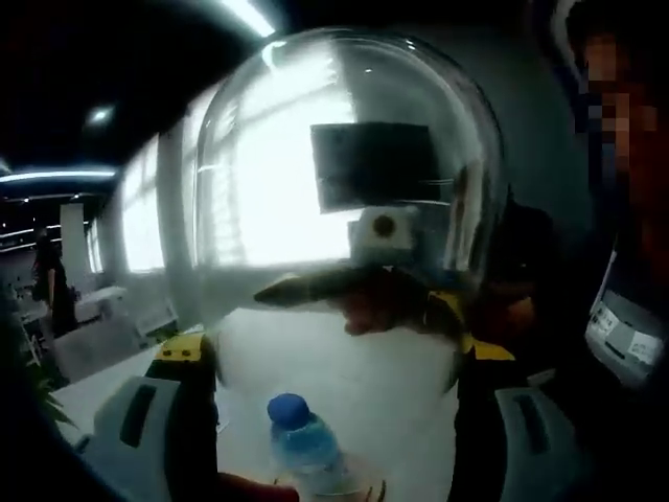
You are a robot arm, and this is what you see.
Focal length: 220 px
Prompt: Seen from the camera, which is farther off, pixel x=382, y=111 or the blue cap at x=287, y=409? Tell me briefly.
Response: It would be pixel x=382, y=111.

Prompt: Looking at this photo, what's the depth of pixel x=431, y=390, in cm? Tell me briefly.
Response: 37.5 cm or so.

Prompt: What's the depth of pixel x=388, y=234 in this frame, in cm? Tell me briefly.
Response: About 24.7 cm from the camera.

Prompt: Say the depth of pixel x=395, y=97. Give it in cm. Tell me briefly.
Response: About 113.0 cm.

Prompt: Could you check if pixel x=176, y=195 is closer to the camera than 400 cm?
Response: Yes.

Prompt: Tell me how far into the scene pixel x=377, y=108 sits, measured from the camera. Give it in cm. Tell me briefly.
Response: Looks like 117.7 cm.

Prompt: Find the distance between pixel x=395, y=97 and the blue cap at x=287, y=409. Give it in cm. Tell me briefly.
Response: That's roughly 149.5 cm.

